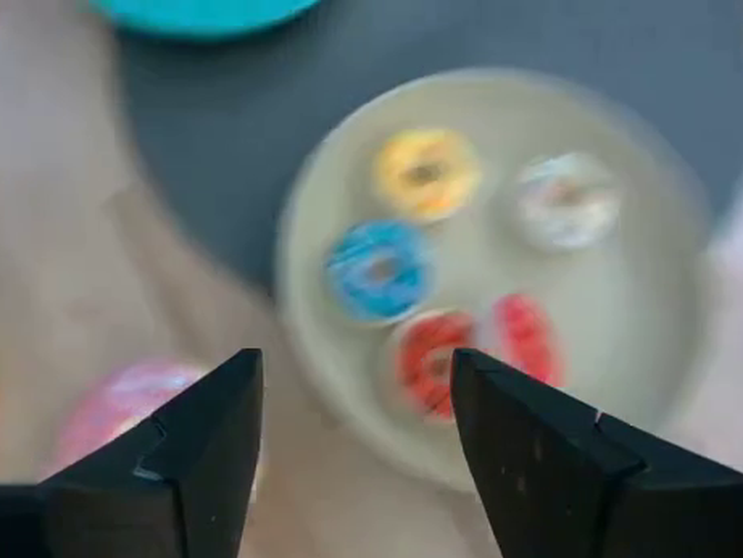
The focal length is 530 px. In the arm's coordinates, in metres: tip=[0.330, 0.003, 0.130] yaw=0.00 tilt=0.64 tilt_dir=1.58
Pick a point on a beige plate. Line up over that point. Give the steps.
Beige plate: at (659, 307)
Where the gripper would land: (346, 413)
Error right in the image ~ 0.153 m
Error up in the image ~ 0.051 m
Image right, in the arm's axes = (cos(yaw), sin(yaw)) = (cos(0.00), sin(0.00)) = (1.000, 0.000)
Image up, in the arm's axes = (-sin(yaw), cos(yaw)) = (0.000, 1.000)
Move = error right * image right + error up * image up = 0.153 * (1.000, 0.000) + 0.051 * (0.000, 1.000) = (0.153, 0.051) m
Goal = tip + move = (0.330, 0.003) + (0.153, 0.051) = (0.483, 0.054) m
Distance to move = sqrt(0.153**2 + 0.051**2) = 0.161 m
Lined up before moving (within 0.02 m)? 0.161 >= 0.02, so no
